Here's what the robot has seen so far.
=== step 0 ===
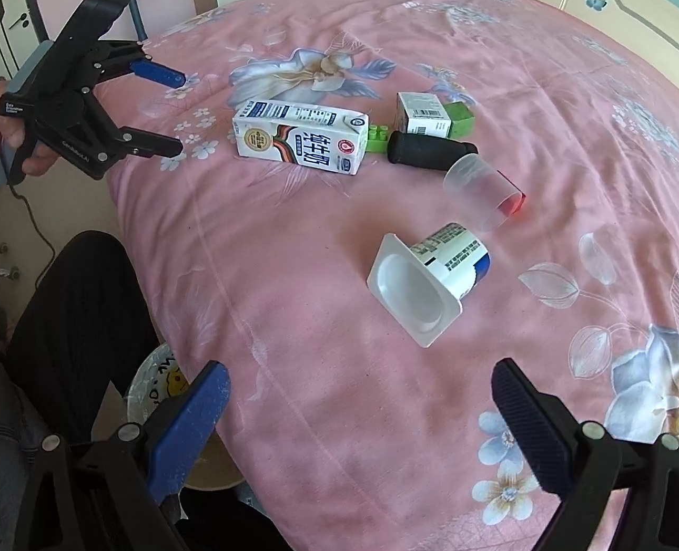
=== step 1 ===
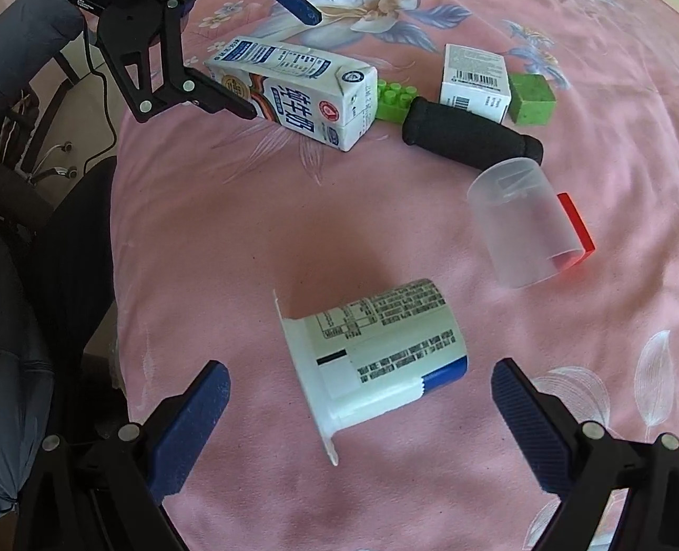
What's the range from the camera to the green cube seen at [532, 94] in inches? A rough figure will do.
7
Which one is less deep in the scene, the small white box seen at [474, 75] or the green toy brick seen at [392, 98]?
small white box
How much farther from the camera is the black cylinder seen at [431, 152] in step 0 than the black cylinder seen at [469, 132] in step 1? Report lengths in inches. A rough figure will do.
4
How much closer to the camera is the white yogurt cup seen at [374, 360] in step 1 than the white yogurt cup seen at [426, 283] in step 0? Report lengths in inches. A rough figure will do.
3
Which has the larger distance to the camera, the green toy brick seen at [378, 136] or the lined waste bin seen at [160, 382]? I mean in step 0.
lined waste bin
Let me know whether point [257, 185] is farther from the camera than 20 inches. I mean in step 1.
Nope.
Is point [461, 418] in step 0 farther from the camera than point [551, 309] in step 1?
Yep.
